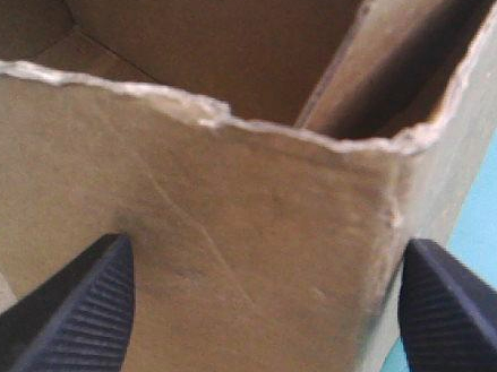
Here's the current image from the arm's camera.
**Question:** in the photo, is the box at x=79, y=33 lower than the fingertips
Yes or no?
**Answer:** No

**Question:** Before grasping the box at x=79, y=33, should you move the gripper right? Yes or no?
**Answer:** No

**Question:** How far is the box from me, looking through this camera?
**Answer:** Approximately 0.359 m

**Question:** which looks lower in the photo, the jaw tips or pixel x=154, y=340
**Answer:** Pixel x=154, y=340

